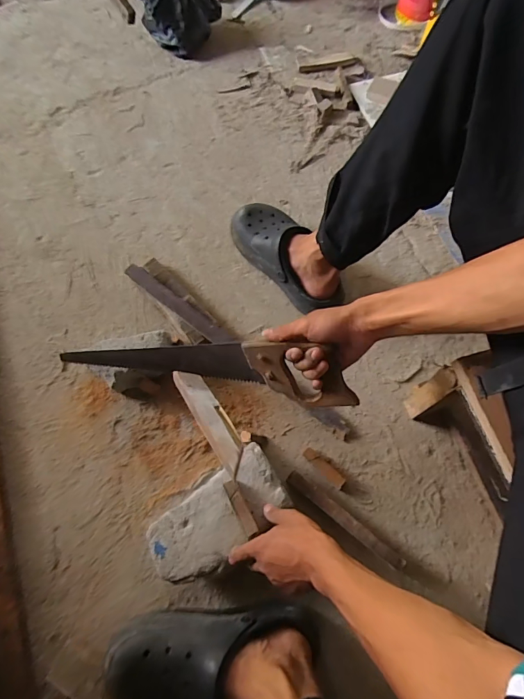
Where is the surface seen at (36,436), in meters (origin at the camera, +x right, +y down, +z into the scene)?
(-0.391, 0.150, 0.683)

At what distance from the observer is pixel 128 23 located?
1.018 metres

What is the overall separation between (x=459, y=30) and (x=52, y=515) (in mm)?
819

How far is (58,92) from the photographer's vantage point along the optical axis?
0.983m

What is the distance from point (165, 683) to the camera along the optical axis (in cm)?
47.2

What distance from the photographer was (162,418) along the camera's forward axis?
690 millimetres

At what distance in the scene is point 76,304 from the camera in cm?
77.1

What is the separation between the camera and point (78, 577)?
602mm

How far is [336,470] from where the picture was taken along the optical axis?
642 millimetres

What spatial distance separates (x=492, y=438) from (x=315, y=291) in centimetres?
35.7

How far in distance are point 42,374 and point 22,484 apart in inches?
7.59

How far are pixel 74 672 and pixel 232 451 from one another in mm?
408

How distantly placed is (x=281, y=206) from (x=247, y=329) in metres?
0.297

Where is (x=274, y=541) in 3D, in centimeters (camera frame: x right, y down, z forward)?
(1.5, 23.5, 48.2)

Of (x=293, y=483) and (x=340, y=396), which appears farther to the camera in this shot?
(x=293, y=483)

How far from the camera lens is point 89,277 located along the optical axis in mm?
795

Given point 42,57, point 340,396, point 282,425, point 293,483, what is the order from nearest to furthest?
point 340,396, point 293,483, point 282,425, point 42,57

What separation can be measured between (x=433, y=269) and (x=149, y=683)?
0.798 meters

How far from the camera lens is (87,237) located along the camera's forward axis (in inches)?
32.63

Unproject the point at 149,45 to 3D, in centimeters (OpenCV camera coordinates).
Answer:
(-29.5, -79.9, 103.6)

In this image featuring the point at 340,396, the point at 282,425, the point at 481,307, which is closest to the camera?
the point at 481,307

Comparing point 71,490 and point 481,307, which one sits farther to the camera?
point 71,490
